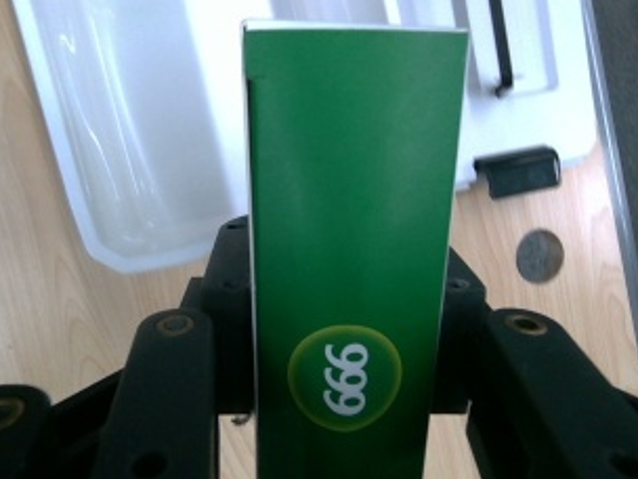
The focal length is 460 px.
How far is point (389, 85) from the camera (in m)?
0.062
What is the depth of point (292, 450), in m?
0.079
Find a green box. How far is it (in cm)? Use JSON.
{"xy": [357, 87], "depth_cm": 6.2}
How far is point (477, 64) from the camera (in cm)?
35.2
